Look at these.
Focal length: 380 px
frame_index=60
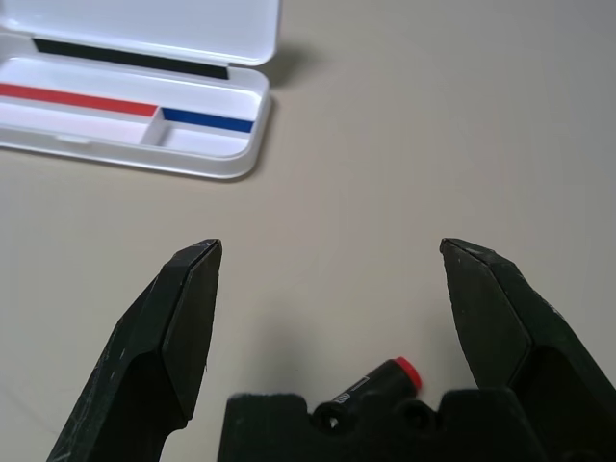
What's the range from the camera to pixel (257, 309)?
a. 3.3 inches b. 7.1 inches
b. 7.1 inches
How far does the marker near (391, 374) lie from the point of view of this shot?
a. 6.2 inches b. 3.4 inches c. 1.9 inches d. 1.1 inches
a. 6.2 inches
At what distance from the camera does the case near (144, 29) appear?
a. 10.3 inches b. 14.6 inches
a. 10.3 inches
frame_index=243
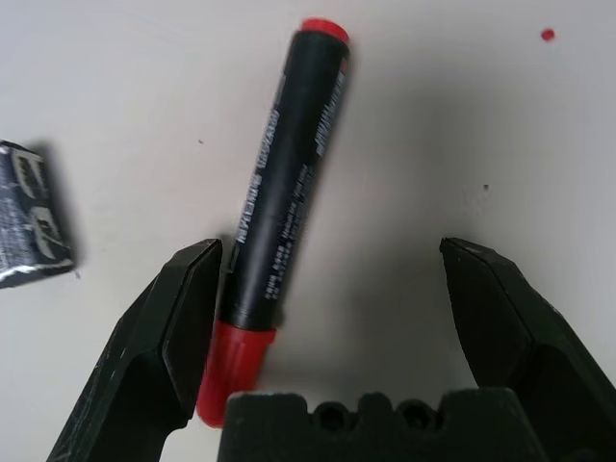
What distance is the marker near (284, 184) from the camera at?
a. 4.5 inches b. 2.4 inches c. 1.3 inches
a. 4.5 inches
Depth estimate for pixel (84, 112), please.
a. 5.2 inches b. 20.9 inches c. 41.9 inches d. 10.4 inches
a. 5.2 inches
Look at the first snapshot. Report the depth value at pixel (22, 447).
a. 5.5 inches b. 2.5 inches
a. 5.5 inches
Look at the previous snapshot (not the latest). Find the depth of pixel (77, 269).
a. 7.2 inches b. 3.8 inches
a. 7.2 inches
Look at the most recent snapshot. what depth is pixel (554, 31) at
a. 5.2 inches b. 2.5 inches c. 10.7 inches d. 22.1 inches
a. 5.2 inches
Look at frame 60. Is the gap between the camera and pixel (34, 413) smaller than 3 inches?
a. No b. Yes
a. No
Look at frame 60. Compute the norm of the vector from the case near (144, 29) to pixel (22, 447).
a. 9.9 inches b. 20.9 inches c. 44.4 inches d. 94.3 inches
a. 9.9 inches
